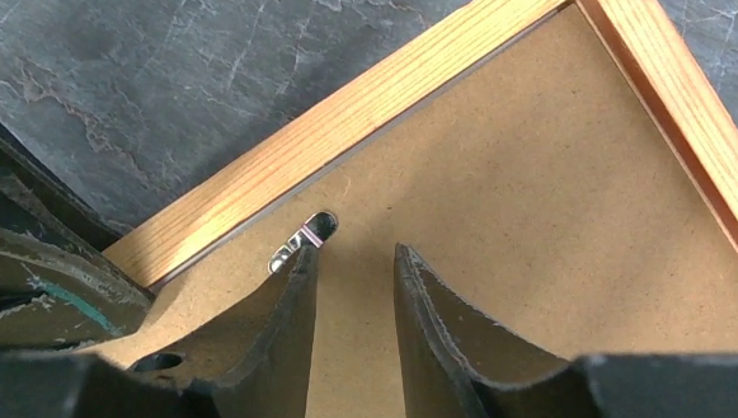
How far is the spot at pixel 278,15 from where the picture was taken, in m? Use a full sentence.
The range from the camera to the spot at pixel 278,15 is 0.16m.

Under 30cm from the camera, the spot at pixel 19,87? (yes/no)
Yes.

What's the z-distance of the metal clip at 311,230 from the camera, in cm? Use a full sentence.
Looking through the camera, the metal clip at 311,230 is about 16cm away.

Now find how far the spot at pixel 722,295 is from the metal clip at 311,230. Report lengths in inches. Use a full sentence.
The metal clip at 311,230 and the spot at pixel 722,295 are 5in apart.

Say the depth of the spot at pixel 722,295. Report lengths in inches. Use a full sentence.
The spot at pixel 722,295 is at a depth of 6in.

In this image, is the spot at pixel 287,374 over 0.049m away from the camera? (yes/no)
Yes.

